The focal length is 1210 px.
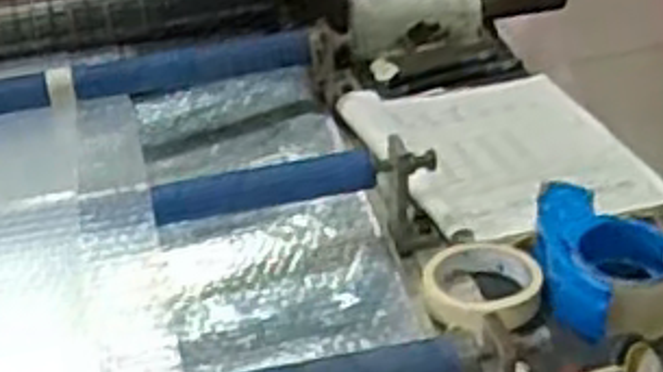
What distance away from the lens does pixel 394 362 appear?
792 mm

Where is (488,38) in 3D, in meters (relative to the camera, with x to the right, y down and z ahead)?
(0.173, -0.164, 1.379)

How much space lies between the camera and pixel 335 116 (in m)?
1.261

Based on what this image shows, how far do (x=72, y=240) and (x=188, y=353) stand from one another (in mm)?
131

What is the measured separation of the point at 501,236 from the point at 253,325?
0.230 metres

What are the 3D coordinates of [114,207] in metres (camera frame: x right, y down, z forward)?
(-0.180, 0.018, 0.992)

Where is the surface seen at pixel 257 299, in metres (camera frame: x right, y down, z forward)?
(-0.062, 0.096, 1.019)

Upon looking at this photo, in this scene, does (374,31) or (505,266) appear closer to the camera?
(505,266)

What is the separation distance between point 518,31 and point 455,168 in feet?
4.038

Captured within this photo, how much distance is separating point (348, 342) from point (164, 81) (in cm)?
50.3

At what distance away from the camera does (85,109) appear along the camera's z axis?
1.214m

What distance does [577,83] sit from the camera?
259.7cm

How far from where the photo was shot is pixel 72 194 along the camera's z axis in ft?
3.301

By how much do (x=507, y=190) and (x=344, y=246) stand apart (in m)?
0.164

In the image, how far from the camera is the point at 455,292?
3.375 ft

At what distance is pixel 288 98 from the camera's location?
1.309 meters

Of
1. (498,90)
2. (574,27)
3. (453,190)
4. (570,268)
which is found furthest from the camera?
(574,27)

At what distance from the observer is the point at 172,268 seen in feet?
3.551

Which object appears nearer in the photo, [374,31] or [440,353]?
[440,353]

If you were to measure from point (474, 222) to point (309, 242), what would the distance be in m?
0.147

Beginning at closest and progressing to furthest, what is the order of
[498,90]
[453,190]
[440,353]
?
[440,353] → [453,190] → [498,90]

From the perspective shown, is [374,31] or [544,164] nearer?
[544,164]

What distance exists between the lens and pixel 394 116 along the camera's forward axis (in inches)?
49.06
